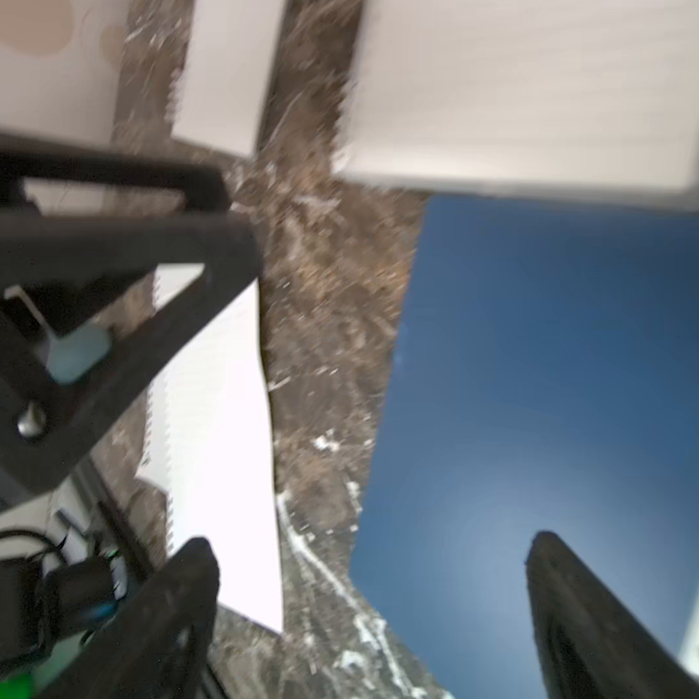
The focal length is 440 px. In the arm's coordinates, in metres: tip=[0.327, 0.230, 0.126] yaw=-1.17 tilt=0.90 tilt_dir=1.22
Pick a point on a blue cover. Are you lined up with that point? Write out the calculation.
Blue cover: at (556, 421)
Spot straight below the gripper: (561, 468)
Gap right in the image ~ -0.001 m
Gap up in the image ~ 0.018 m
Image right, in the arm's axes = (cos(yaw), sin(yaw)) = (cos(-1.17), sin(-1.17)) = (0.390, -0.921)
Image up, in the arm's axes = (-sin(yaw), cos(yaw)) = (0.921, 0.390)
Move = gap right * image right + gap up * image up = -0.001 * (0.390, -0.921) + 0.018 * (0.921, 0.390) = (0.016, 0.008) m
Target = tip + move = (0.327, 0.230) + (0.016, 0.008) = (0.343, 0.238) m
Length of the move = sqrt(0.016**2 + 0.008**2) = 0.018 m
Lined up (within 0.02 m)? 0.018 < 0.02, so yes
